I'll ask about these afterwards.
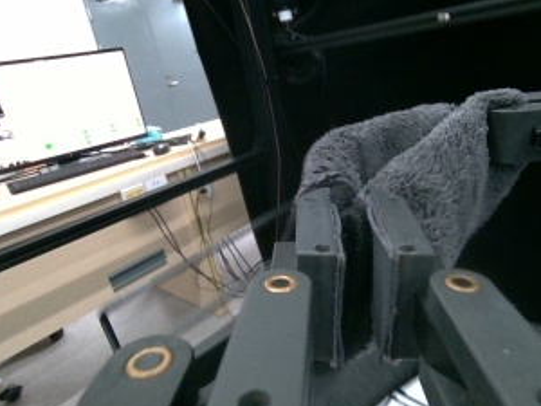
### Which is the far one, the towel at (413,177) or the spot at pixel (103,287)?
the spot at pixel (103,287)

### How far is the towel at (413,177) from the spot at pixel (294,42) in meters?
1.26 meters

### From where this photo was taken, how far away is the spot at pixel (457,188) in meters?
0.13 meters

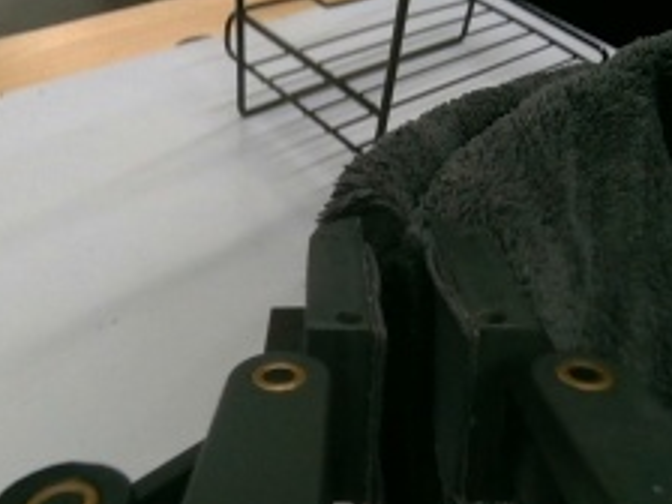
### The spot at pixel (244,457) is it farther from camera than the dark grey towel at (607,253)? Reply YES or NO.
NO

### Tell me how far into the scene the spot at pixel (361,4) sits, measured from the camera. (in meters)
0.50 meters

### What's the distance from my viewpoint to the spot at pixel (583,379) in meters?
0.07 meters

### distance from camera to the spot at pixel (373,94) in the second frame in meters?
0.41 meters

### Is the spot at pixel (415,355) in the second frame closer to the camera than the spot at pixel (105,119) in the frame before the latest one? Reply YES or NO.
YES

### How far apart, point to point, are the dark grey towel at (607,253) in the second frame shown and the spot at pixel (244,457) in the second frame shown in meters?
0.11 meters

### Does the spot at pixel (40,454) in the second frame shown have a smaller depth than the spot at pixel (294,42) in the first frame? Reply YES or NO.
YES

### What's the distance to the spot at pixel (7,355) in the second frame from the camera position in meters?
0.25 meters

